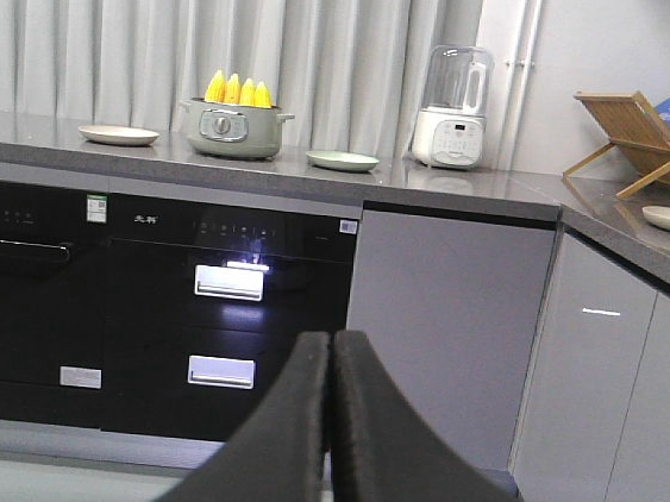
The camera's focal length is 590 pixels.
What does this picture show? It shows a kitchen counter with an electric pot of corn, a blender and plates, seen from a low angle.
Please estimate how far the pot seen at [233, 127] lies from the white blender seen at [455, 105]. Answer in feet. They're about 2.4 ft apart.
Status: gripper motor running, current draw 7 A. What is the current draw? 7 A
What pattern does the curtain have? Vertical folds
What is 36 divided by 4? 9
Would you say point [313, 5] is behind point [437, 293], depth-wise, from the camera's view? Answer yes or no. yes
As seen in the photo, which lies farther from the camera: the pot seen at [233, 127] or the white blender seen at [455, 105]? The white blender is further.
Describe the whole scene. A kitchen counter with a dark top holds a grey-green electric pot with yellow corn sticking out, a white blender, and some shallow plates. Below it are black panels on the left and plain grey cabinet doors on the right. A pale pleated curtain hangs behind, and a dark, blurry shape rises from the bottom edge in front.
Give me the range from the camera to point [413, 102]. Answer in feet. About 6.4 ft.
